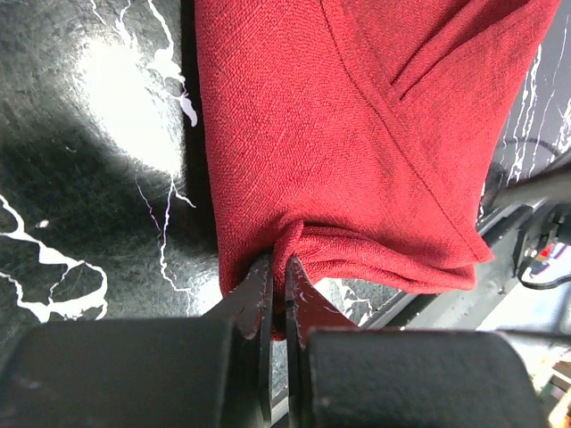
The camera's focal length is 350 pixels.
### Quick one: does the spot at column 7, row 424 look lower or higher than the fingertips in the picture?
In the picture, the spot at column 7, row 424 appears lower than the fingertips.

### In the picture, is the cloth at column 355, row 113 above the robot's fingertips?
Yes.

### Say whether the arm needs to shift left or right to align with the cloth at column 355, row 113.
Easy: right.

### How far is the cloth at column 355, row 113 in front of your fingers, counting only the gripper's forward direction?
That'd be 0.063 m.

